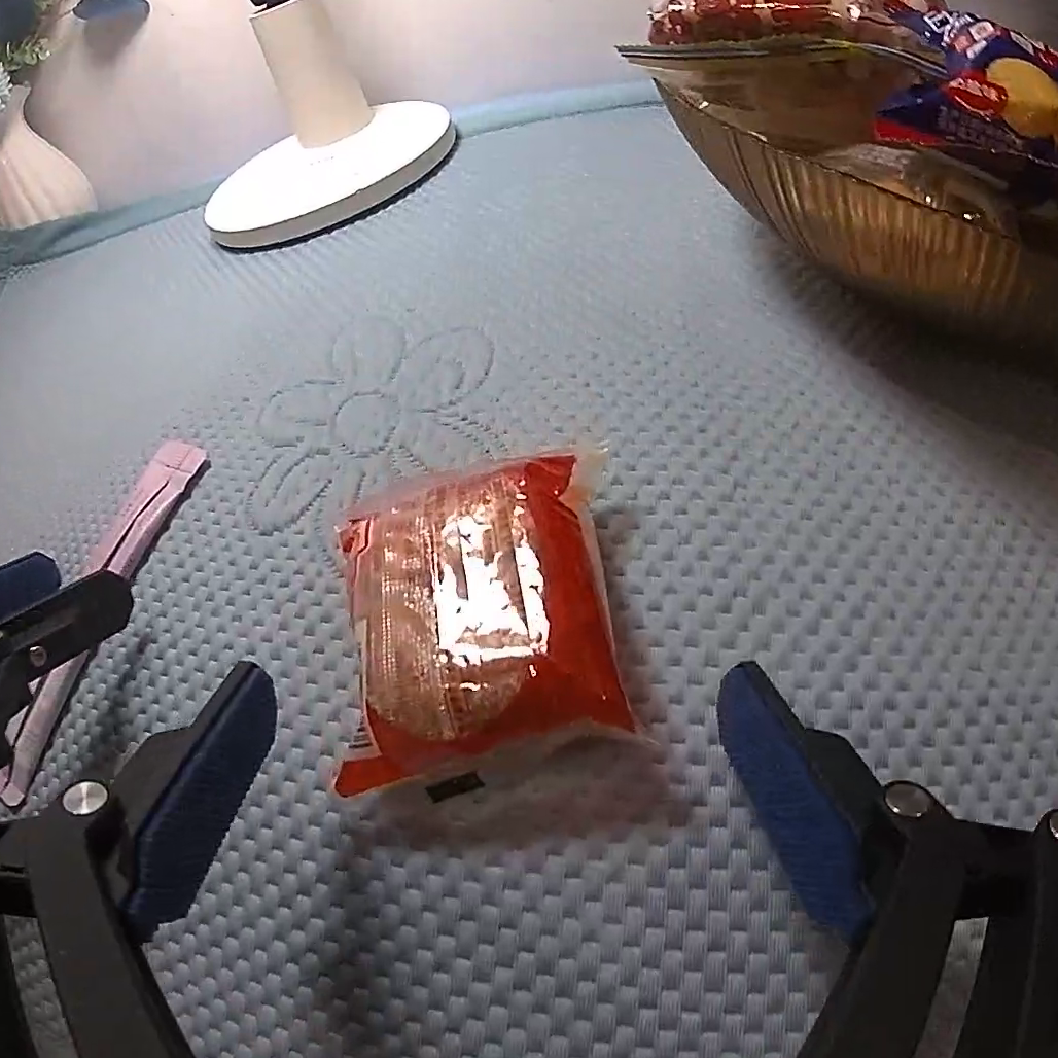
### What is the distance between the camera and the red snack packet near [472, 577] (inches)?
4.8

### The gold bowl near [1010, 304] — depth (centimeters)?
10.5

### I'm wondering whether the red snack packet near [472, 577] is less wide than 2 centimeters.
No

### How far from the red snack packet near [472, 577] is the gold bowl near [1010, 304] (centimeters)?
13.7

